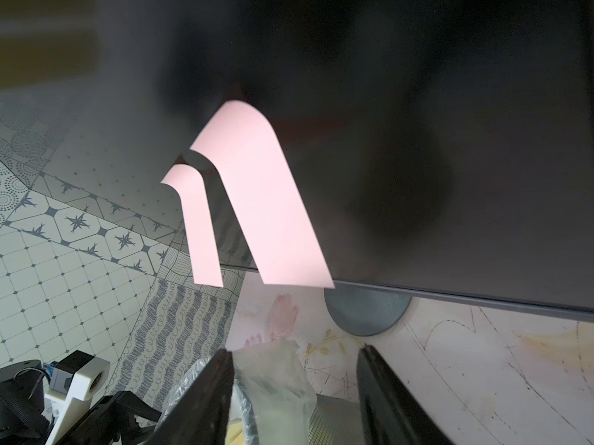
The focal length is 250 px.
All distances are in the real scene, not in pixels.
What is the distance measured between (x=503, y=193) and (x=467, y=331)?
331 mm

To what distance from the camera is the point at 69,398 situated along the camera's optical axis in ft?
0.90

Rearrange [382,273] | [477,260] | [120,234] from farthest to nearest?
[120,234]
[382,273]
[477,260]

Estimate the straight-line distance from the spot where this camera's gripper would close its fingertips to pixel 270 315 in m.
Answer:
0.60

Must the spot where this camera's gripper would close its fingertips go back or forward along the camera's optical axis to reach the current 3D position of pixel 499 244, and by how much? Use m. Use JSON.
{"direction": "forward", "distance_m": 0.029}

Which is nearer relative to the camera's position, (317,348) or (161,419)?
(161,419)

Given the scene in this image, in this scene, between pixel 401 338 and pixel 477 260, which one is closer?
pixel 477 260

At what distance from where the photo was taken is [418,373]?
366 millimetres

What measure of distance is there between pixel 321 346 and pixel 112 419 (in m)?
0.34

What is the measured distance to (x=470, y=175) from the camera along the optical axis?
9.0 cm

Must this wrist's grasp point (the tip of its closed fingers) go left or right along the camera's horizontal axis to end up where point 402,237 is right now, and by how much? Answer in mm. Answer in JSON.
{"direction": "right", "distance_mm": 66}

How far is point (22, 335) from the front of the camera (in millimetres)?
527

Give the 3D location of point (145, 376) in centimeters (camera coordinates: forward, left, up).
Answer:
(66.0, 40.3, -38.1)

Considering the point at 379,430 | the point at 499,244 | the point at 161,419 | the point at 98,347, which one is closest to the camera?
the point at 379,430

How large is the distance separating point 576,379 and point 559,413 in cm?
3.6

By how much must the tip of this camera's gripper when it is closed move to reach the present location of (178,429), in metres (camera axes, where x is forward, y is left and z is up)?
(-0.036, 0.027, 0.003)

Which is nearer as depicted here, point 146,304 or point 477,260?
point 477,260

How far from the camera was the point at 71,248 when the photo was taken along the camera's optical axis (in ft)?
1.98

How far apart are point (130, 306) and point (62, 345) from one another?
0.14 m

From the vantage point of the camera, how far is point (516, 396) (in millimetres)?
287

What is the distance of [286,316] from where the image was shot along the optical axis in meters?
0.62

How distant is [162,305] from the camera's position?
2.341 feet

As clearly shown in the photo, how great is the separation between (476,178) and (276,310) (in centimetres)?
62.1

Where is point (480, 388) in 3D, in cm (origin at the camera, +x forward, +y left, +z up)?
(31.1, -22.3, -18.9)

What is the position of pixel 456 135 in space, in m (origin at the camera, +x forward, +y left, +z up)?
(0.078, -0.049, 0.025)

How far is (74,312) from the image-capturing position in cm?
58.7

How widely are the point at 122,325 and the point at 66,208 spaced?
1.021ft
